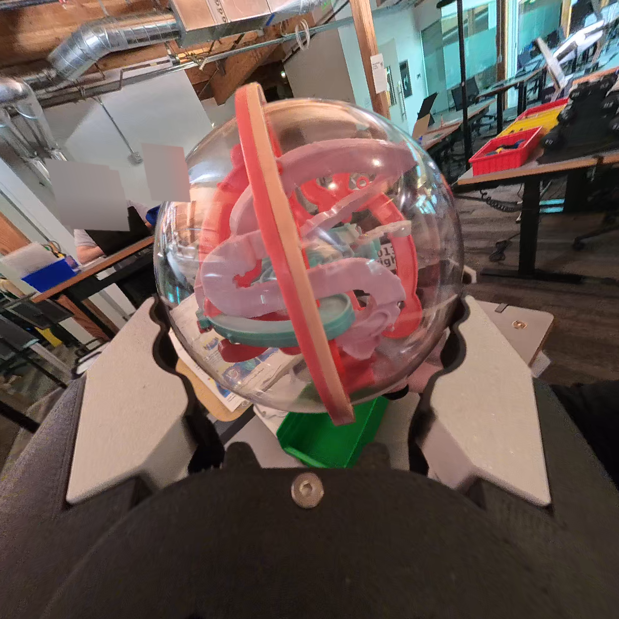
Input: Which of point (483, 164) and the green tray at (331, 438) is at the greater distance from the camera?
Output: Point (483, 164) sits farther back.
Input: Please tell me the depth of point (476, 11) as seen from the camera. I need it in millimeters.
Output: I'd say 4940 mm.
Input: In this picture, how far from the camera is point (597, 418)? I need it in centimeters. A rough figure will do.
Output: Roughly 34 cm.
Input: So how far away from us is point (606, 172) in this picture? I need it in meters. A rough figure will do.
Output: Somewhere near 1.70 m.
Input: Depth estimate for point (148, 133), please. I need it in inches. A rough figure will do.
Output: It's about 154 in away.
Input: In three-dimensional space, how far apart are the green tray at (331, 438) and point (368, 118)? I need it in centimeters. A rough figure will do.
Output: It's about 74 cm.
